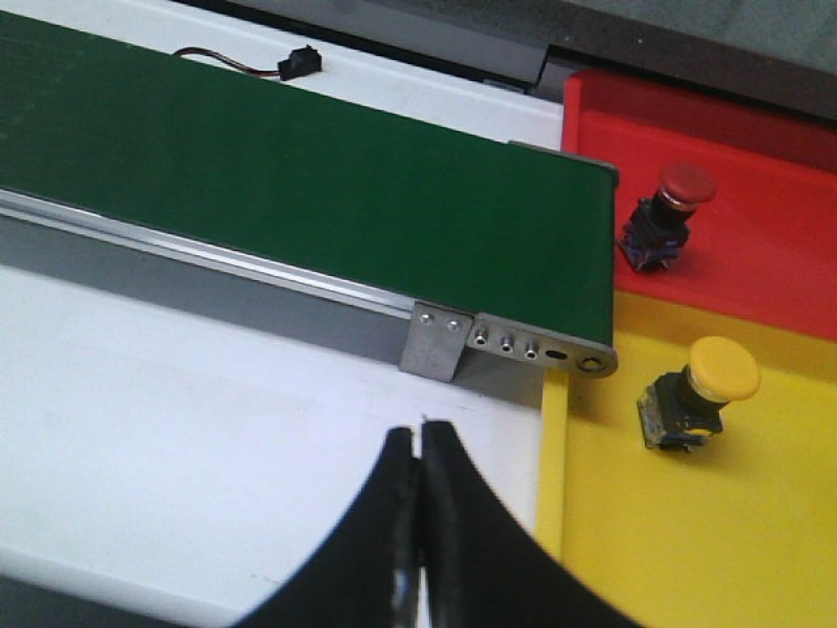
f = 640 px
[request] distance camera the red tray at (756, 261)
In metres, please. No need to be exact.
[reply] 0.50 m
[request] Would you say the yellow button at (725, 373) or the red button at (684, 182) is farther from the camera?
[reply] the red button
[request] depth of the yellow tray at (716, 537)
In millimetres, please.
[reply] 358 mm
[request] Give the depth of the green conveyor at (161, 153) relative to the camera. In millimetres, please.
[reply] 381 mm
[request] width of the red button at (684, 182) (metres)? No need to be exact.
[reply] 0.03 m
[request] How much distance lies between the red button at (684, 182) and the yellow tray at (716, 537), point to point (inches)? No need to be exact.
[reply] 9 in
